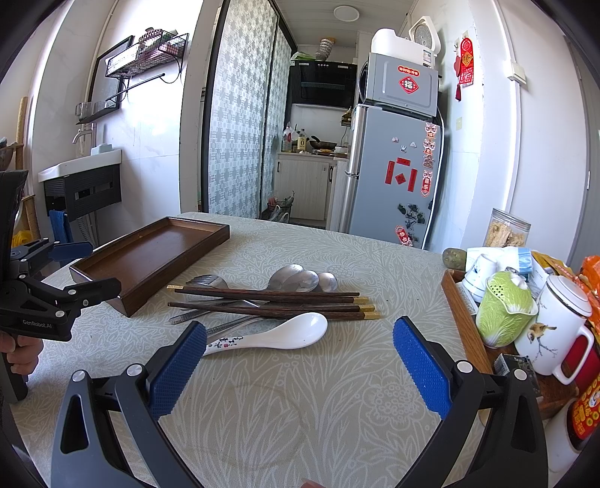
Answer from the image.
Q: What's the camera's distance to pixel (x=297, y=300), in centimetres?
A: about 26.7 centimetres
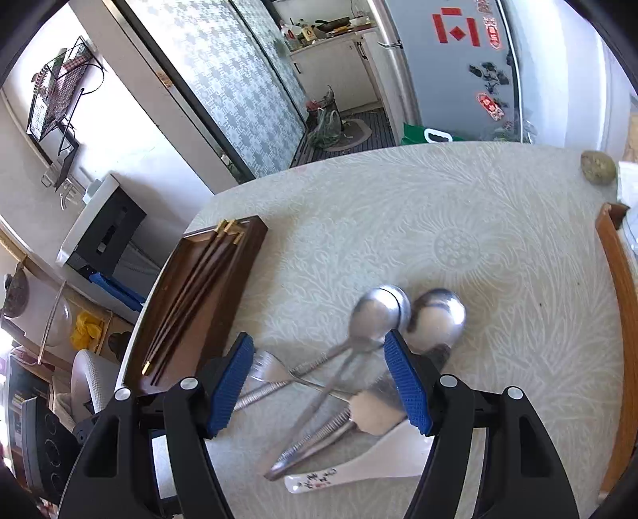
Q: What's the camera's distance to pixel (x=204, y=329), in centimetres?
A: about 25.8 centimetres
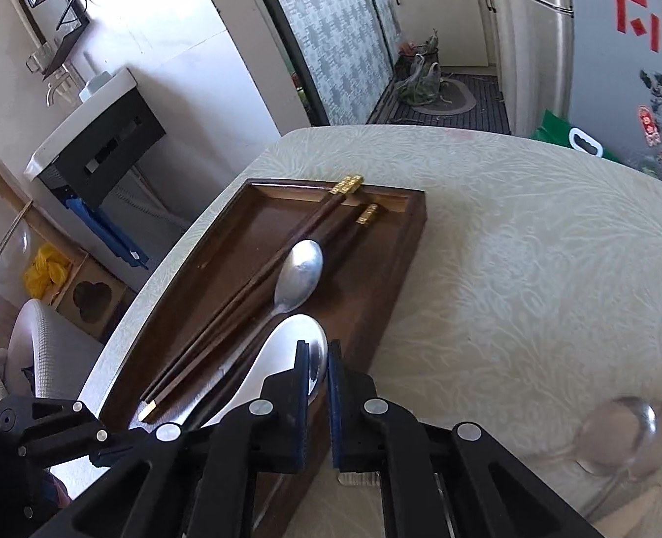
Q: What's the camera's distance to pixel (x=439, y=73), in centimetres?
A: about 126.0 centimetres
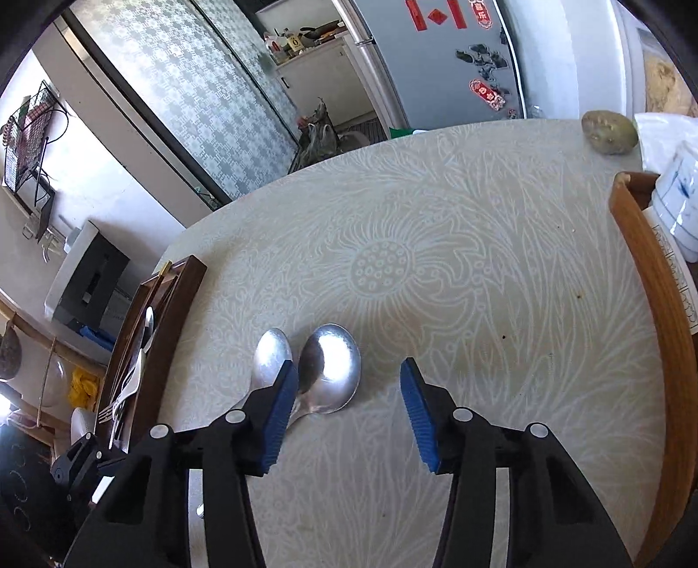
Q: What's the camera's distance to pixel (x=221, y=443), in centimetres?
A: about 6.2 centimetres
